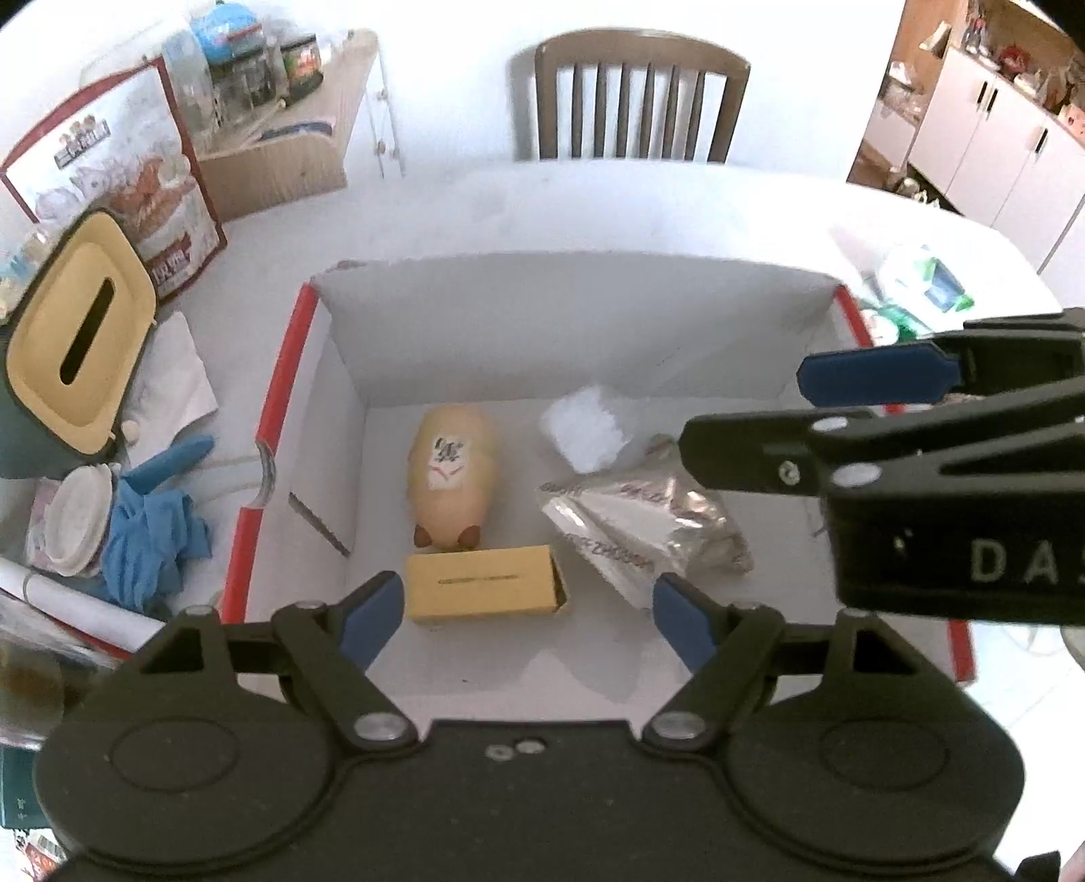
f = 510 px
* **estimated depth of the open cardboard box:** 23 cm
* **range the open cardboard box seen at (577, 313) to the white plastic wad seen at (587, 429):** 6 cm
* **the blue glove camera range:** 22 cm
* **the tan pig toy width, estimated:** 4 cm
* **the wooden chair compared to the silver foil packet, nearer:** The silver foil packet
